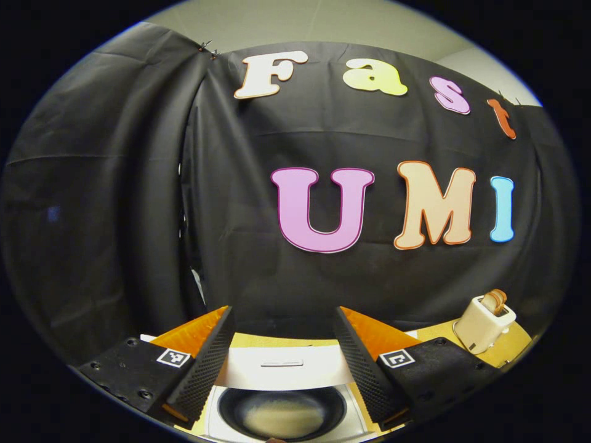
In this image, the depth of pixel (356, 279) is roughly 627 mm.
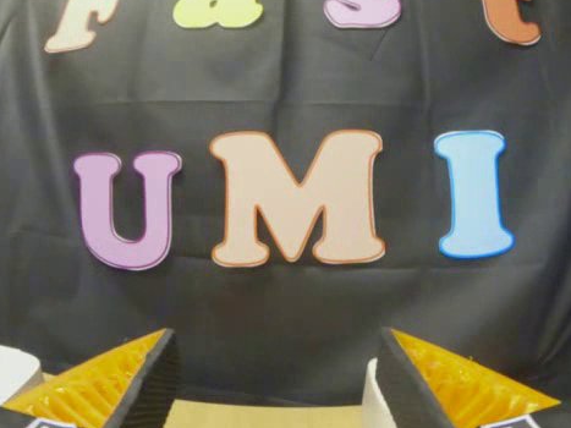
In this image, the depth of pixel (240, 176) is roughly 865 mm.
